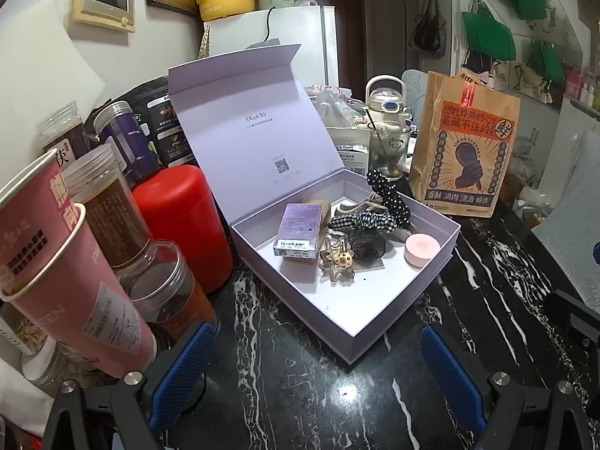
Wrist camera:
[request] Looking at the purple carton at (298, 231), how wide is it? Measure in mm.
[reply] 51 mm
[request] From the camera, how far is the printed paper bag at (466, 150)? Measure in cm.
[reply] 34.2 cm
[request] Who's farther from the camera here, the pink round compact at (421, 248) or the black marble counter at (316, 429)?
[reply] The pink round compact
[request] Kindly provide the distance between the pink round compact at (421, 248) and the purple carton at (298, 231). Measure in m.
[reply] 0.165 m
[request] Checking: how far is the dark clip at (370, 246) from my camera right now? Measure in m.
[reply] 0.329 m
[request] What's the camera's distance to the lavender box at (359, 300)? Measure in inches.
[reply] 12.2 in
